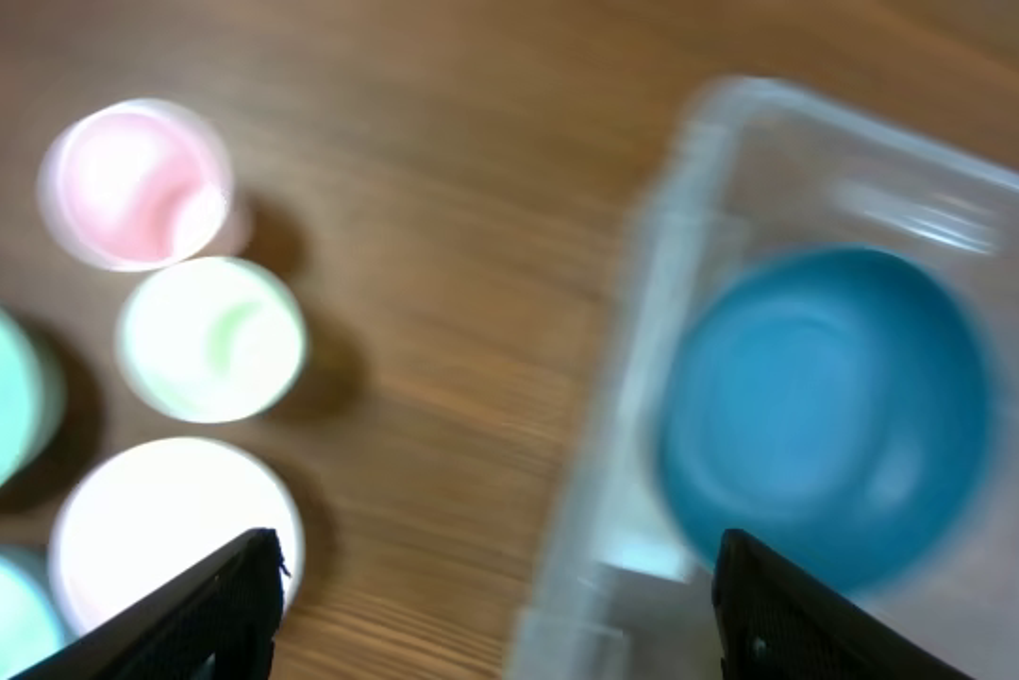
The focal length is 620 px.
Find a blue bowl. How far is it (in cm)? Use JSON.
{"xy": [831, 407], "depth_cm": 39.0}
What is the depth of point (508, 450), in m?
0.387
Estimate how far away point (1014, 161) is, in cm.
44.7
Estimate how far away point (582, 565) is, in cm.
39.1
